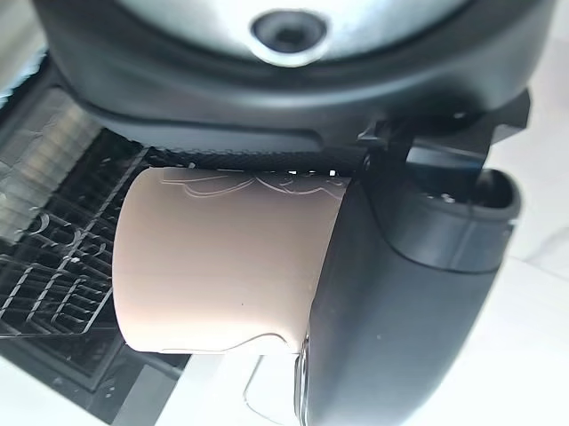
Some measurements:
Quick one: the spot at pixel (289,335) or the spot at pixel (372,343), which is farther out from the camera?
the spot at pixel (289,335)
Tell me the distance from the viewpoint to the spot at pixel (54,374).
38 cm
From where this photo was taken, how far away is the spot at pixel (406,341)?
7 cm
